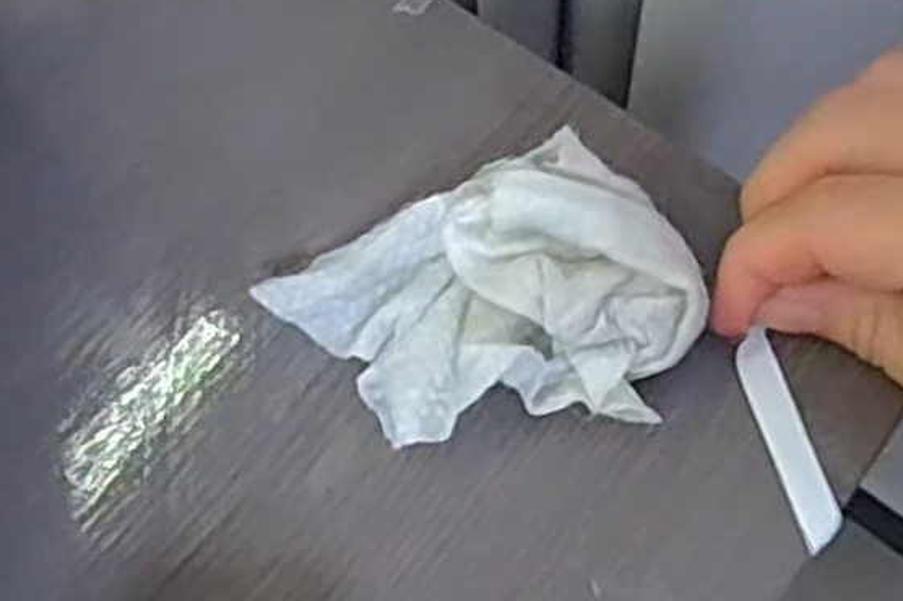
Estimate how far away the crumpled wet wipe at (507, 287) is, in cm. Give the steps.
Opposite edges: (364, 403), (681, 234)
Physical span ≈ 7.9 cm
Span in pixels = √((681 − 364)² + (403 − 234)²) = 359 px
Focal length ≈ 1120 px
Distance = focal length × physical span ÷ span in pixels = 1120 × 7.9 ÷ 359 = 24.6 cm
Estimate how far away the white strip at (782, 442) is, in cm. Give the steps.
Opposite edges: (745, 334), (829, 543)
Physical span ≈ 5.0 cm
Span in pixels = √((829 − 745)² + (543 − 334)²) = 225 px
Distance = focal length × physical span ÷ span in pixels = 1120 × 5.0 ÷ 225 = 24.9 cm
